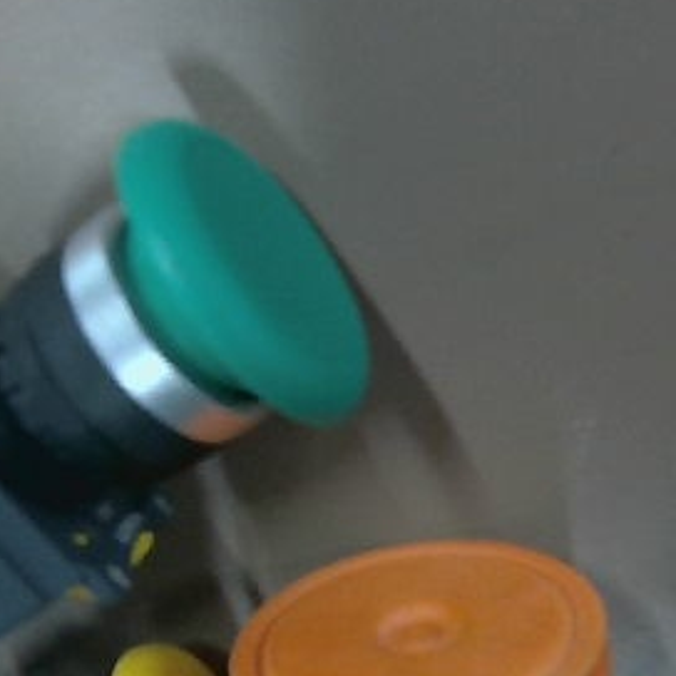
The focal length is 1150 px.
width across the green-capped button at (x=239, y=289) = 3.7 cm.
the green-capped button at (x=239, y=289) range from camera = 12.1 cm.
